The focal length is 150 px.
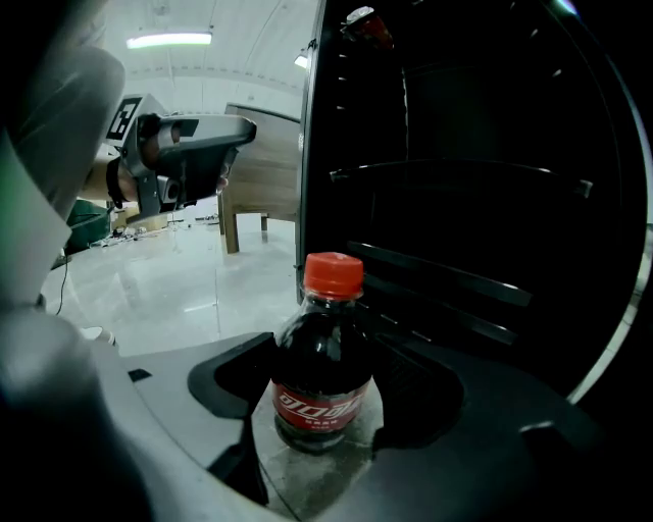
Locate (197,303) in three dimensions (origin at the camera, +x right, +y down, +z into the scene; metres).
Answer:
(-0.328, 0.110, 0.316)

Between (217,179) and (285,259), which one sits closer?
(217,179)

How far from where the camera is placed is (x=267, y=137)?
2.102ft

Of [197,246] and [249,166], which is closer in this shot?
[249,166]

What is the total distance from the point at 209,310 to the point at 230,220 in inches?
20.91

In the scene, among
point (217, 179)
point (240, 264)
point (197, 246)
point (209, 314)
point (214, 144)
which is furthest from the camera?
point (197, 246)

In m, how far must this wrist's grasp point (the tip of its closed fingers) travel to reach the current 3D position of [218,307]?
0.332

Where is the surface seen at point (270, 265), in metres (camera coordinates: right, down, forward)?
(-0.223, 0.023, 0.589)

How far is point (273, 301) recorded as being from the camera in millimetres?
365

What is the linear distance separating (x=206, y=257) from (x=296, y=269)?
64.3 centimetres

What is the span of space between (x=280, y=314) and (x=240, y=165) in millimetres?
718

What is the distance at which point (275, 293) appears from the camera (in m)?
0.403

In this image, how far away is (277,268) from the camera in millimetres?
567

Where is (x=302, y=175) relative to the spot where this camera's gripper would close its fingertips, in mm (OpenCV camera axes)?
(-32, -184, 116)

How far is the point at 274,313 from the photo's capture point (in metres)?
0.322

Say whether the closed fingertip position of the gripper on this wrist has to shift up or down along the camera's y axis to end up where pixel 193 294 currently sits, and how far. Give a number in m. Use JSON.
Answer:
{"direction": "down", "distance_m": 0.043}

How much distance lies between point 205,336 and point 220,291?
0.594 ft

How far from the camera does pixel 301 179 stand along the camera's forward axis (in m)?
0.225

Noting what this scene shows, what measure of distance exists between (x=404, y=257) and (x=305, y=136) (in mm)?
230

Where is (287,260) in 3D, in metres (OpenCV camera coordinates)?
(-0.173, 0.003, 0.653)

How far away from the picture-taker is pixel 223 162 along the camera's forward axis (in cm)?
15.4

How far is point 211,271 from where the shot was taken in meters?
0.498

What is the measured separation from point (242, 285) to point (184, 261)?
443 mm

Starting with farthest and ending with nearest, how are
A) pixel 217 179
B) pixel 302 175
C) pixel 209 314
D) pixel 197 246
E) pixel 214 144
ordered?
pixel 197 246 → pixel 209 314 → pixel 302 175 → pixel 217 179 → pixel 214 144

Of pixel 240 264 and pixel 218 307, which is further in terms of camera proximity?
pixel 240 264

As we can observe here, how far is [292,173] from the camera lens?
0.791m
